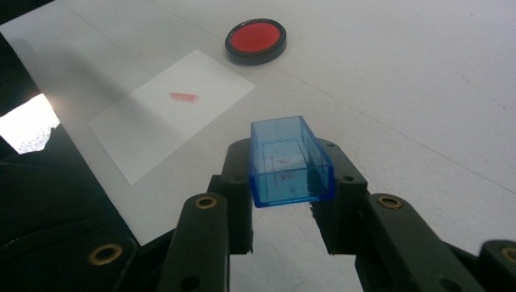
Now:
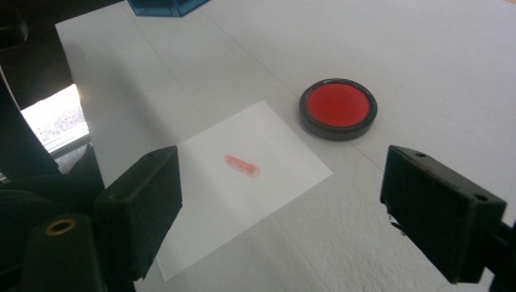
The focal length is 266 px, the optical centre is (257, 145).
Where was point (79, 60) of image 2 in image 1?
[28, 51]
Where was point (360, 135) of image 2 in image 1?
[276, 57]
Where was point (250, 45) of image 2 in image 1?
[182, 11]
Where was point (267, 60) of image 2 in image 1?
[197, 19]
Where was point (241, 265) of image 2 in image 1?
[190, 161]
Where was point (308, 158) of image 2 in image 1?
[236, 81]
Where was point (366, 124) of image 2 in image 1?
[279, 45]
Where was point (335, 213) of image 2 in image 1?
[259, 111]
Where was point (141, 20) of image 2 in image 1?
[81, 9]
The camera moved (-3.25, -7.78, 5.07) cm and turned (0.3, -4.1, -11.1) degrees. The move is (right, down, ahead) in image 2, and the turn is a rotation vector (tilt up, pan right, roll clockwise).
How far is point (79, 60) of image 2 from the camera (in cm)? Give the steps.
Same point in image 1: (28, 51)
Lens distortion: small
With the camera's turn undone = (28, 51) rotated by (-0.3, 4.1, 11.1) degrees = (80, 19)
Disparity in y = 19 - 60 = -41 px
Pixels from centre = 19 - 145 = -126 px
Depth = (focal length * move down - pixels from centre * move ahead) / disparity = (266 * (-7.78) - (-126) * 5.07) / (-41) = (-2069.48 - (-638.82)) / (-41) = -1430.66 / (-41) = 34.9 cm
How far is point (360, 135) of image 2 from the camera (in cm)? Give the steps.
Same point in image 1: (276, 57)
Lens distortion: small
With the camera's turn undone = (276, 57) rotated by (-0.3, 4.1, 11.1) degrees = (312, 65)
Disparity in y = 65 - 135 = -70 px
Pixels from centre = 65 - 145 = -80 px
Depth = (focal length * move down - pixels from centre * move ahead) / disparity = (266 * (-7.78) - (-80) * 5.07) / (-70) = (-2069.48 - (-405.6)) / (-70) = -1663.88 / (-70) = 23.8 cm
